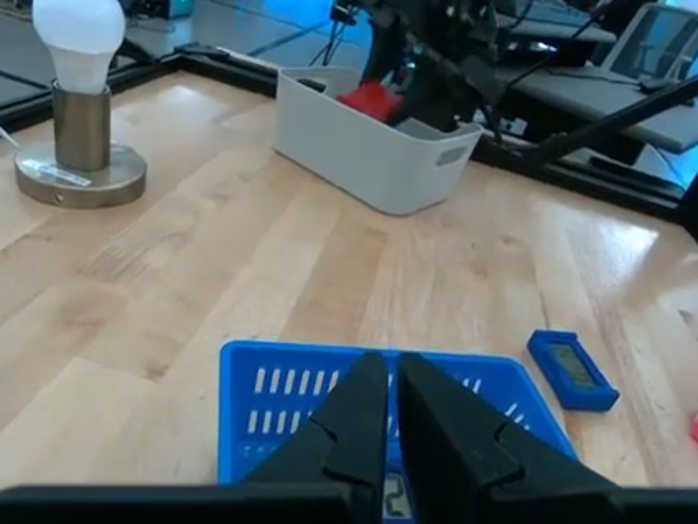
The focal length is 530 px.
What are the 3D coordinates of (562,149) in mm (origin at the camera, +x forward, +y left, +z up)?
(757, -299, 158)

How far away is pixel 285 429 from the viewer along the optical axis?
262 millimetres

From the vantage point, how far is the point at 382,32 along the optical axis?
53.9cm

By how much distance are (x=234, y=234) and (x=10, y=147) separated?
0.213 meters

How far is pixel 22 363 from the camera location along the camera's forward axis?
26.9 centimetres

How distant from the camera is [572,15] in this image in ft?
4.074

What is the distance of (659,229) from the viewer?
69.9 cm

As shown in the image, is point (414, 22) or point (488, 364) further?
point (414, 22)

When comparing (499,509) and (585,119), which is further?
(585,119)

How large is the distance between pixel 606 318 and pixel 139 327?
1.244 feet

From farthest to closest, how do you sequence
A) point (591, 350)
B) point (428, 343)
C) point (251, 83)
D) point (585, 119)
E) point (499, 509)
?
point (585, 119) > point (251, 83) > point (591, 350) > point (428, 343) > point (499, 509)

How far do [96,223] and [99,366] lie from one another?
0.488 ft

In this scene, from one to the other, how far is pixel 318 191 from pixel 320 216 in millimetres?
49

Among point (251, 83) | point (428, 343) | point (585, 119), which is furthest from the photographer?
point (585, 119)

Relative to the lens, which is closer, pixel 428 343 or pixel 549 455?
pixel 549 455

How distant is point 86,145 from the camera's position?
408mm

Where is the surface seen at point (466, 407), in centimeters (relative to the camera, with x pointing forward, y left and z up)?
(7.9, -1.7, -2.2)

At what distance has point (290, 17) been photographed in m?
5.321

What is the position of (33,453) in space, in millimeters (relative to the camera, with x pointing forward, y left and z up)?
(230, 140, -85)

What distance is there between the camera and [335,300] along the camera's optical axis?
386mm

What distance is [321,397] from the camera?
259mm

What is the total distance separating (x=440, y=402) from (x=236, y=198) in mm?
421

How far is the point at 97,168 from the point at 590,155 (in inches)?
30.41
